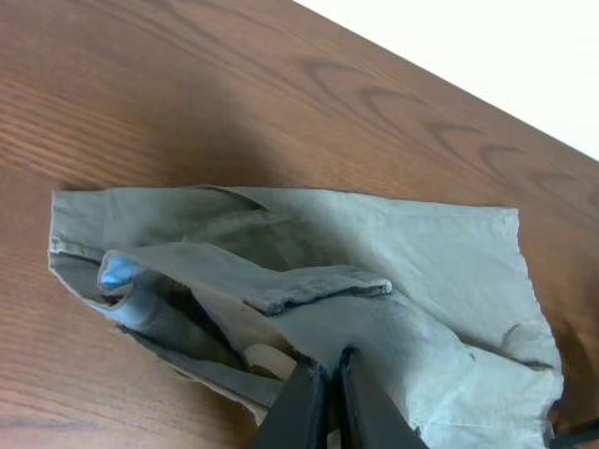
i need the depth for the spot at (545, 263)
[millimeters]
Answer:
557
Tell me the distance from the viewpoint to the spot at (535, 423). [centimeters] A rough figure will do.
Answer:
44
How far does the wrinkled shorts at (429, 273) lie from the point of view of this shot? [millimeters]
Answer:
478
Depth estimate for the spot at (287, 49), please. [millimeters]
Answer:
517
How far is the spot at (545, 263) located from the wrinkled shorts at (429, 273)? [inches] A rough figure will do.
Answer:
8
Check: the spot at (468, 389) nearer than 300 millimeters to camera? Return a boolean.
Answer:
false
